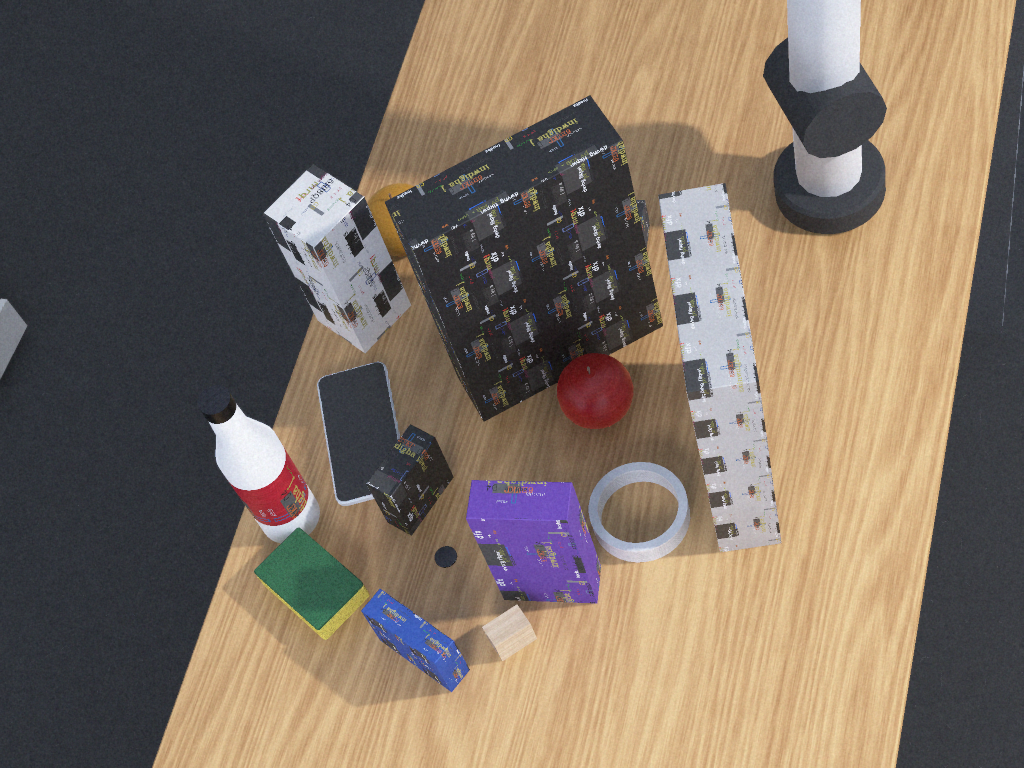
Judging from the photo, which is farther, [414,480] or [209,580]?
[209,580]

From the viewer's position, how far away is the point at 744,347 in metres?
1.420

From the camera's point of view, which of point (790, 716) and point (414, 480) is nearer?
point (790, 716)

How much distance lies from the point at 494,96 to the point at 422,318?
0.294m

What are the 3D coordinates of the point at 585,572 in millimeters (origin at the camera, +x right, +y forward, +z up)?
(65, 1598, -168)

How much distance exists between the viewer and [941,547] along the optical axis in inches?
98.74

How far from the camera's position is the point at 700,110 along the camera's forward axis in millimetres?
1927

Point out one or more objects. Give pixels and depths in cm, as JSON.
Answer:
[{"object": "block", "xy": [509, 632], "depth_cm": 162.0}]

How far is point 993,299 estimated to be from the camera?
2586 mm

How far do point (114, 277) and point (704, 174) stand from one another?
56.92 inches

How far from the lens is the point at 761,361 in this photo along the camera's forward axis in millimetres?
1755

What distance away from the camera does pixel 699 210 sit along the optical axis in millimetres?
1496

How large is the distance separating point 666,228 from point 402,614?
422mm

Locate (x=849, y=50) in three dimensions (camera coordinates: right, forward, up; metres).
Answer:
(0.305, 1.622, 0.302)

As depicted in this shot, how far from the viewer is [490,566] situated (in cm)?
161.2

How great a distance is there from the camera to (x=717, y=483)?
1.543 m

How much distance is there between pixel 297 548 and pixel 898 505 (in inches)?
22.26

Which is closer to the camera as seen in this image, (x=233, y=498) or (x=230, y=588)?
(x=230, y=588)
